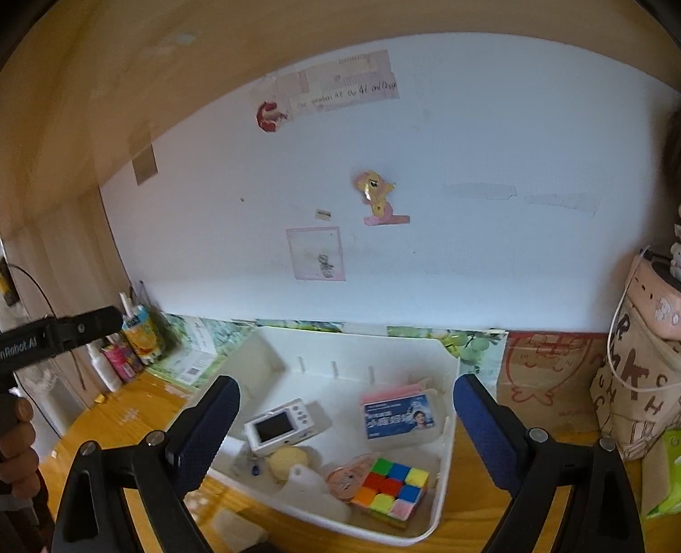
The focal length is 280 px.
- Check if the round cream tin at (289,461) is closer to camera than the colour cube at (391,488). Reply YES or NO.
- NO
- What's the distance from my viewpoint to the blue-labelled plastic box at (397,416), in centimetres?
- 28.3cm, roughly.
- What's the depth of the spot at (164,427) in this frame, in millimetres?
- The spot at (164,427) sits about 346mm away.
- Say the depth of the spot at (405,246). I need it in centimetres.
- 29.1cm, roughly.
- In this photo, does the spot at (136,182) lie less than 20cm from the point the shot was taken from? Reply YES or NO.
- NO
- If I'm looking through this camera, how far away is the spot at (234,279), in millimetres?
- I'd estimate 401mm.
